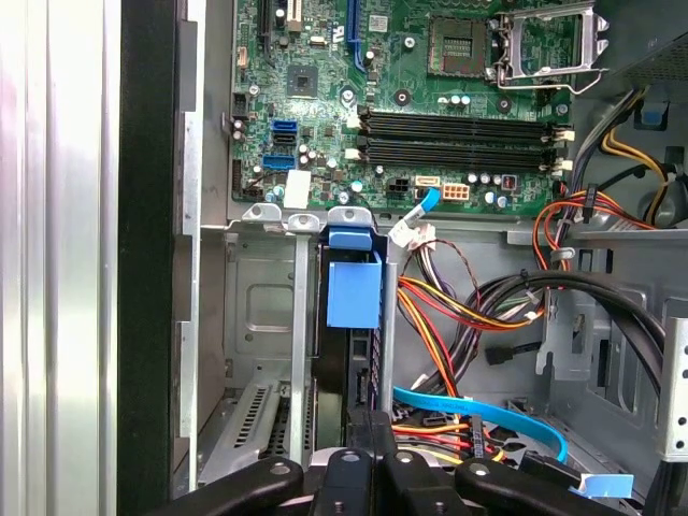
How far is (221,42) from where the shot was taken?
0.275 m

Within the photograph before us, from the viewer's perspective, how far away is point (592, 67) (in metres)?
0.287

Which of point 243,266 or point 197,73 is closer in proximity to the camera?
point 197,73

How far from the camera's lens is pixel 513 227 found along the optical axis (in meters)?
0.322

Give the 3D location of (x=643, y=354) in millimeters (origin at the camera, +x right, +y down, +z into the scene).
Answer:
(152, 46, 213)

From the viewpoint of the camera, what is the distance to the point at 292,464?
0.342 ft

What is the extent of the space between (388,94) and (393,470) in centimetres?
26.4

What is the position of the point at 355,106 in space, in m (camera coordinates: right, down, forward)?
(0.008, -0.112, 0.302)

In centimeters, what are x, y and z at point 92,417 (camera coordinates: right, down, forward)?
(-9.0, 5.5, 15.1)

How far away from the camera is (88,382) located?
0.150m

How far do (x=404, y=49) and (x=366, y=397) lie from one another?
24.5 cm

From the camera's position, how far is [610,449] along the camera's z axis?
0.256 metres

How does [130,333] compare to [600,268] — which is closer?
[130,333]

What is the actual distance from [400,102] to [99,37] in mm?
206

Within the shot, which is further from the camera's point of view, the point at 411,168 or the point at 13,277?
the point at 411,168

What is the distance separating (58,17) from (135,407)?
13.7cm

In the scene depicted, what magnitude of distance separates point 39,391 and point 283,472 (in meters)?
0.105

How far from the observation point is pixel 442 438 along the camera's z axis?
0.175 meters

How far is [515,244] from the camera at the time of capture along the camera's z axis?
12.74 inches

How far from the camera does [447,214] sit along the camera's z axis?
0.318 metres

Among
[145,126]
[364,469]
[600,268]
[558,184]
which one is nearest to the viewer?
[364,469]

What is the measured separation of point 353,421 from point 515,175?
0.237 m

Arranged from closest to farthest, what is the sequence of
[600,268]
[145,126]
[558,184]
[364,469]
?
[364,469] < [145,126] < [600,268] < [558,184]
